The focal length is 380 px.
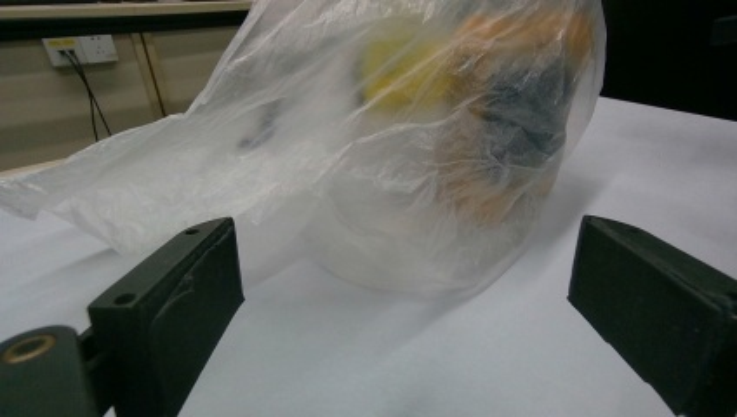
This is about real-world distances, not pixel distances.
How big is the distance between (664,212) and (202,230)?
338 mm

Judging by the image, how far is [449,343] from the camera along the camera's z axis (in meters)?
0.19

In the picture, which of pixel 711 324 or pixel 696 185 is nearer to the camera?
pixel 711 324

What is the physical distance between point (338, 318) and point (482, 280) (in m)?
0.09

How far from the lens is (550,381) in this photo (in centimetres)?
17.4

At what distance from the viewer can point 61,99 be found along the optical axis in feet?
3.88

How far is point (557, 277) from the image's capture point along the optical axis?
0.764 feet

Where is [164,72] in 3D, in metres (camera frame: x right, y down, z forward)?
(-0.760, -0.509, 1.392)

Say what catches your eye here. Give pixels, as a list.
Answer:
- bag [374,157]

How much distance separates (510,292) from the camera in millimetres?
222

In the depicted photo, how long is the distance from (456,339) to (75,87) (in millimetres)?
1475

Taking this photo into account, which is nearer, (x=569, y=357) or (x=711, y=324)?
(x=711, y=324)

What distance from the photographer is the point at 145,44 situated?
1309mm

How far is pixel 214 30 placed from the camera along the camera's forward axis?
4.756 ft

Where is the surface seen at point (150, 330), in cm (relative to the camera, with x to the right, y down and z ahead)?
(-3.5, 1.9, 5.9)

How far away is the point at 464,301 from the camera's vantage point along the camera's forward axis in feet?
0.71

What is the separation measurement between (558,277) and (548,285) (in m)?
0.01

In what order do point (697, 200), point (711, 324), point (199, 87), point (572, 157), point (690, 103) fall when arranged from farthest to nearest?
point (199, 87) → point (690, 103) → point (572, 157) → point (697, 200) → point (711, 324)
